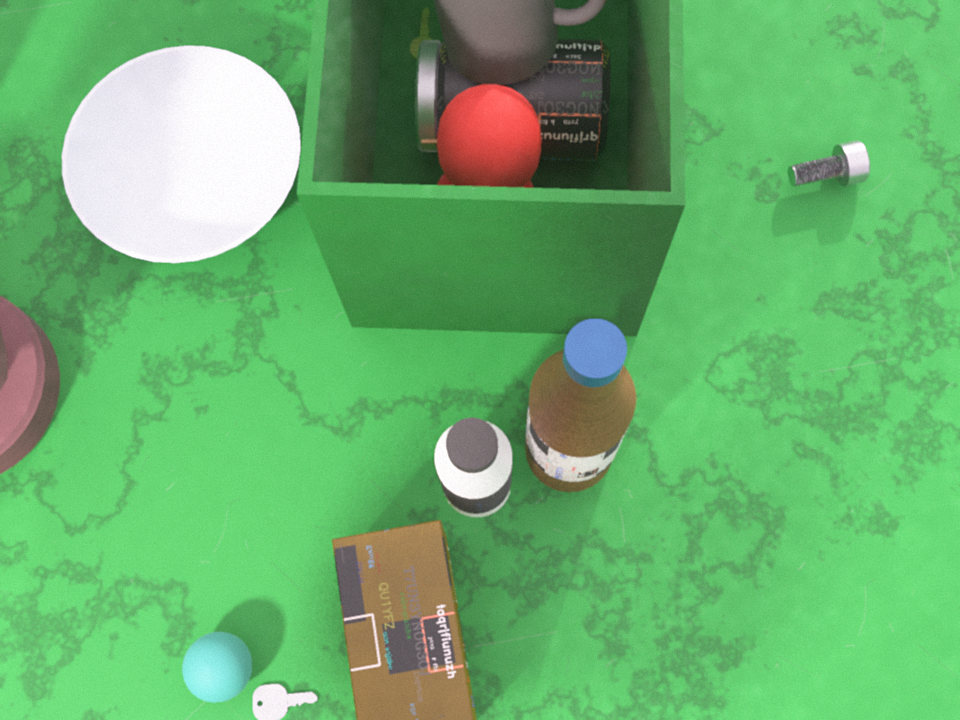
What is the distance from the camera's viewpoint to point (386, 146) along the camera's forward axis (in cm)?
83.0

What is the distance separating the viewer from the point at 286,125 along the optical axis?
31.69 inches

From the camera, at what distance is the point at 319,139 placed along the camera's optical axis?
1.976ft

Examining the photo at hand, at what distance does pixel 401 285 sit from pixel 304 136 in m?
0.142

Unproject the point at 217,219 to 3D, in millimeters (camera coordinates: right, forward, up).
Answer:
(-190, 814, 102)

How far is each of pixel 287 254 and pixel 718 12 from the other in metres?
0.375

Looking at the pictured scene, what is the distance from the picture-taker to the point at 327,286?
2.633 ft

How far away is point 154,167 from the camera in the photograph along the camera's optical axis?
828 millimetres

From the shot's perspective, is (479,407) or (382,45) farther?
(382,45)

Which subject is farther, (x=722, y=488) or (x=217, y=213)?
(x=217, y=213)

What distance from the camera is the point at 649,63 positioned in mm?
698

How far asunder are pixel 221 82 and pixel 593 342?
0.420m

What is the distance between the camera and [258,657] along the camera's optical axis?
0.731 metres

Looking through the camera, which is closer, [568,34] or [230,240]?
[230,240]

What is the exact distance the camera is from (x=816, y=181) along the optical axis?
0.803 meters

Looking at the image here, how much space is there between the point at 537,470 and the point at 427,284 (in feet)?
0.468

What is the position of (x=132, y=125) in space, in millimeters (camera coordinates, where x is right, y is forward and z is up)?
(-255, 827, 172)

